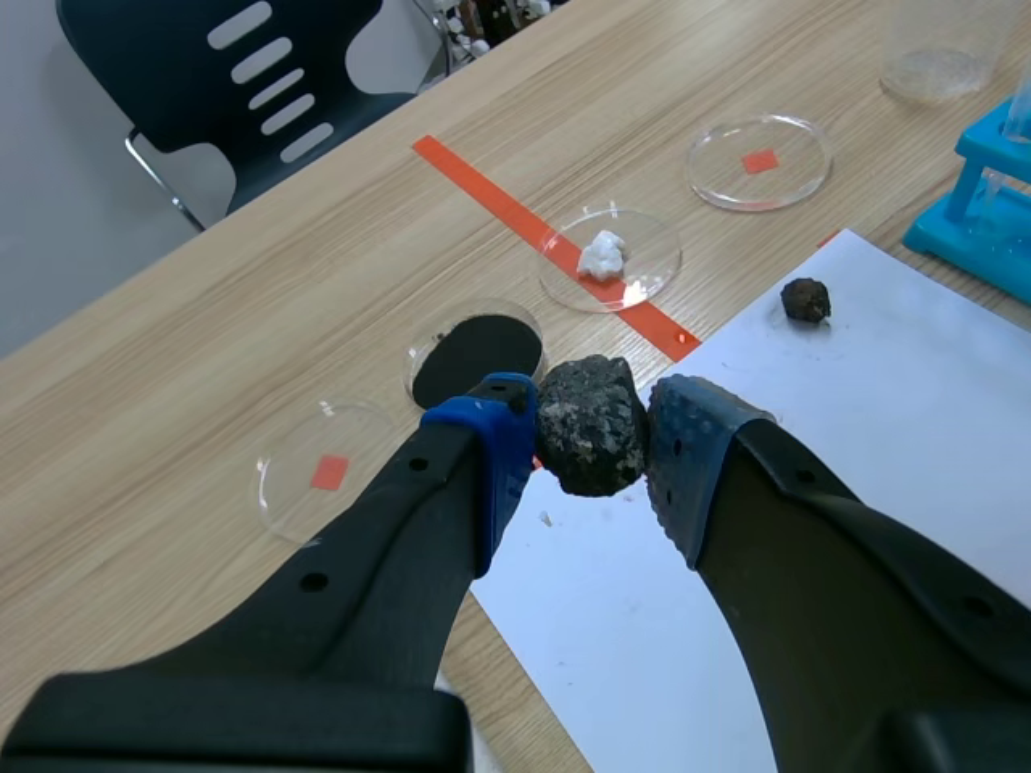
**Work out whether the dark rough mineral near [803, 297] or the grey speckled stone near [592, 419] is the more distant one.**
dark rough mineral

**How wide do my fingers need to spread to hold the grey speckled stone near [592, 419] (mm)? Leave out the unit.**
24

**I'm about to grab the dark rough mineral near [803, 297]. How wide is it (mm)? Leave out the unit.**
23

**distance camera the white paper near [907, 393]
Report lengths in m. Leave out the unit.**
0.307

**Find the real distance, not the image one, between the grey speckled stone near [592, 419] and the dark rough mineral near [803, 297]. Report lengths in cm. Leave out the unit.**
24.9

